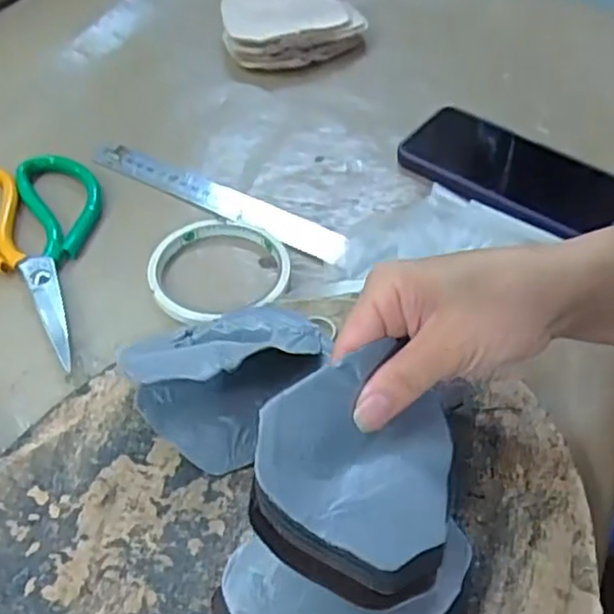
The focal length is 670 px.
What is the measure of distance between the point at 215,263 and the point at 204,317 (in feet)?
0.182

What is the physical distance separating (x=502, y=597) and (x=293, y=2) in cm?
50.1

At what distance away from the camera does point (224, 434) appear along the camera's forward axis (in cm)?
33.9

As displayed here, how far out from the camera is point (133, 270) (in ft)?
1.466

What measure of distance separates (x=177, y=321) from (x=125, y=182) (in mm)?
129

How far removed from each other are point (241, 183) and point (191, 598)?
29.6 centimetres

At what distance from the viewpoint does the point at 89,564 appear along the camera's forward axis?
0.302 meters

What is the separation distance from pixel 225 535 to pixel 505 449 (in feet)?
0.491

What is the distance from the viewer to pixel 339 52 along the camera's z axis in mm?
596

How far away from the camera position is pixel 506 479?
1.077 ft

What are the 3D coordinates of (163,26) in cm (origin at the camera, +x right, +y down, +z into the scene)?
(-11.6, -22.6, 59.6)

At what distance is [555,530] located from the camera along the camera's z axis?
30.9cm

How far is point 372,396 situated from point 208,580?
113 mm

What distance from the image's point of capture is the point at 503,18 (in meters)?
0.628

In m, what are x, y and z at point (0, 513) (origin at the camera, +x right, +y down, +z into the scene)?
(-0.144, 0.098, 0.317)

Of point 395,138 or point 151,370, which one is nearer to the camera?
point 151,370

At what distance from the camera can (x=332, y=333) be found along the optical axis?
0.390m

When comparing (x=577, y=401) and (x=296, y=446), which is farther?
(x=577, y=401)

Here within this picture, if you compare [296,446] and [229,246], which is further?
[229,246]

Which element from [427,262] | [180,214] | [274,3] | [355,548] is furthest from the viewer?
[274,3]

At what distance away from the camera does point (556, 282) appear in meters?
0.294

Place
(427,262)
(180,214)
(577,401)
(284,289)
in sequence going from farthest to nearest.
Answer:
1. (180,214)
2. (284,289)
3. (577,401)
4. (427,262)

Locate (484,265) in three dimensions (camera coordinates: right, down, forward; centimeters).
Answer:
(8.0, -1.8, 30.0)
